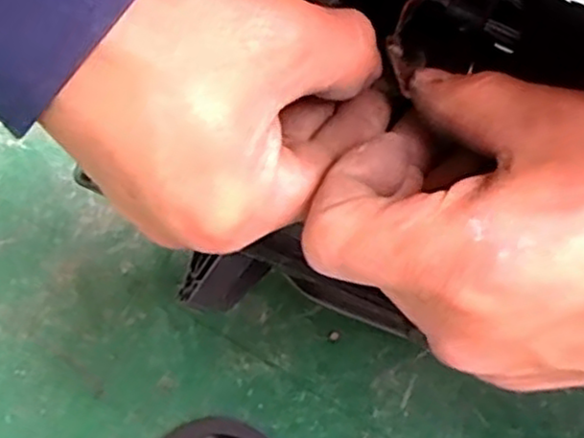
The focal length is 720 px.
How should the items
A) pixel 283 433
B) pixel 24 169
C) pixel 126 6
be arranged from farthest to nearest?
pixel 24 169, pixel 283 433, pixel 126 6

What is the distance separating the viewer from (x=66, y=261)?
0.493m

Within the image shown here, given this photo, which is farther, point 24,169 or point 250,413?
point 24,169

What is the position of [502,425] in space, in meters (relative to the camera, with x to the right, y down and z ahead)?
(0.125, 0.122, 0.419)

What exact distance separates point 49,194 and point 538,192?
0.418m

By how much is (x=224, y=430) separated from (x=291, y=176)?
0.250 meters

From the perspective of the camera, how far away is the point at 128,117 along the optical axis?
0.597 ft

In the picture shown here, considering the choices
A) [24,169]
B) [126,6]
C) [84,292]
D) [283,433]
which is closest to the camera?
[126,6]

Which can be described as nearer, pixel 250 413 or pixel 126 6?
pixel 126 6

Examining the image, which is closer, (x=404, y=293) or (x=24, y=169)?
(x=404, y=293)

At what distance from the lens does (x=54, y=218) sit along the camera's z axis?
510mm

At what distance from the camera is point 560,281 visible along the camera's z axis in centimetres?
16.5

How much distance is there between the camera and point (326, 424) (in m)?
0.426

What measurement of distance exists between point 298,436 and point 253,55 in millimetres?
291

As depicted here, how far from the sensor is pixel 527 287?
0.546 ft

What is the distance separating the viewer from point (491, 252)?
166 millimetres

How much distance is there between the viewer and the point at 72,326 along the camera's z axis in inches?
18.53

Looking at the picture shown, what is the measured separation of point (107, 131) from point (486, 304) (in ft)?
0.339

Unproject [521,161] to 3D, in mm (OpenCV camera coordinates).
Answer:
(58, -14, 181)

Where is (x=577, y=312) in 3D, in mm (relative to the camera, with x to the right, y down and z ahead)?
(68, 22, 168)

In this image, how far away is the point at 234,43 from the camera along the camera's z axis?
18.5cm

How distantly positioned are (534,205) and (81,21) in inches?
4.48
